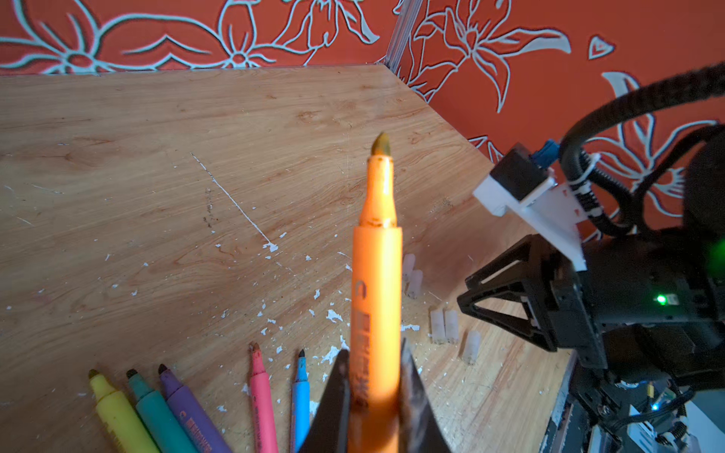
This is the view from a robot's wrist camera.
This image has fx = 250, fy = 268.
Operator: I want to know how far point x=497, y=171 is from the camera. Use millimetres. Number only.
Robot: 196
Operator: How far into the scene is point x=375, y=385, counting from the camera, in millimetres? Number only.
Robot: 73
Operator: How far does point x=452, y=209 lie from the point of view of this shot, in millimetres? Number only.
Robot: 465
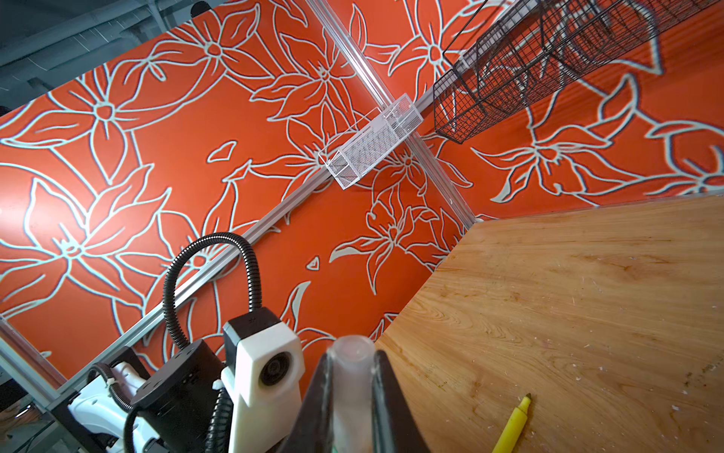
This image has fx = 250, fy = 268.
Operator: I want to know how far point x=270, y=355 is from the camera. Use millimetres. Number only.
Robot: 137
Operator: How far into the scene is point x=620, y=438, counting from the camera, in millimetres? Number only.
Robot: 255
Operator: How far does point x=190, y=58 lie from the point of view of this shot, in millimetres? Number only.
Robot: 664
